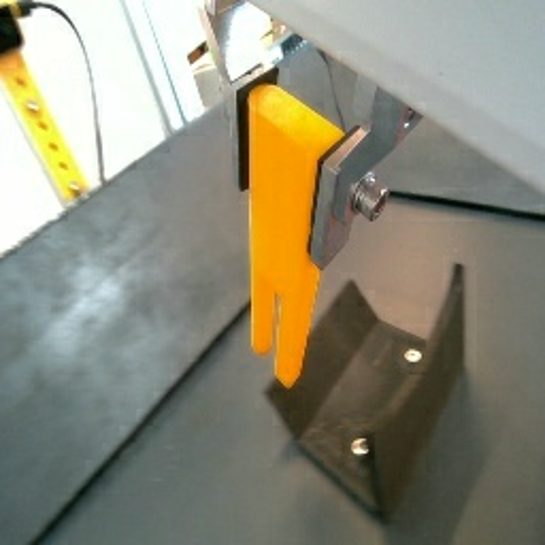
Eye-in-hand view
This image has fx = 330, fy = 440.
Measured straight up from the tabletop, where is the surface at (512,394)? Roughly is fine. 0 cm.
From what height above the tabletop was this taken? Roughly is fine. 23 cm.
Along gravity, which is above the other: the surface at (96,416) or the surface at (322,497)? The surface at (96,416).
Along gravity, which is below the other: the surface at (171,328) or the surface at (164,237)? The surface at (171,328).
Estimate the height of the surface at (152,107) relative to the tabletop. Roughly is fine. 17 cm.
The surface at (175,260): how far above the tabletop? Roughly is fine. 7 cm.
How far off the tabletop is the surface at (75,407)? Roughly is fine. 4 cm.
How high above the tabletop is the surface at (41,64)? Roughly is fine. 26 cm.
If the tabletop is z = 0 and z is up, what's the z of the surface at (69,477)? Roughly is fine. 2 cm.
